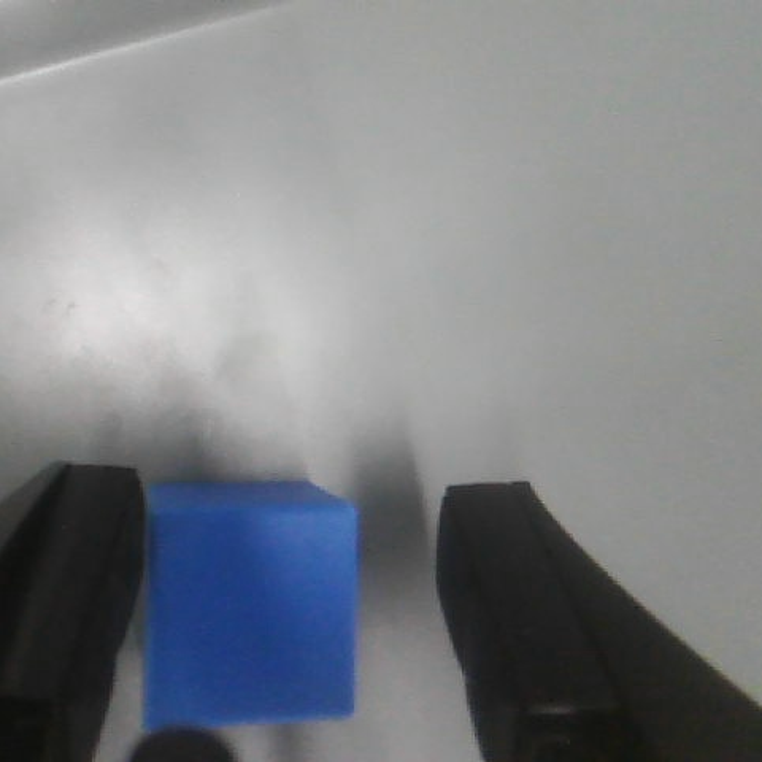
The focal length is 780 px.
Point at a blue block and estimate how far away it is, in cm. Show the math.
Position in the image: (251, 562)
Edges: (148, 606), (356, 606)
Size in pixels = 356 - 148 = 208 px
Real size ≈ 3.5 cm
Distance = focal length · real size / size in pixels = 780 · 3.5 / 208 = 13.1 cm
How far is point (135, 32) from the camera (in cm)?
16.8
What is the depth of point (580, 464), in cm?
18.5
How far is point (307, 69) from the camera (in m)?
0.175
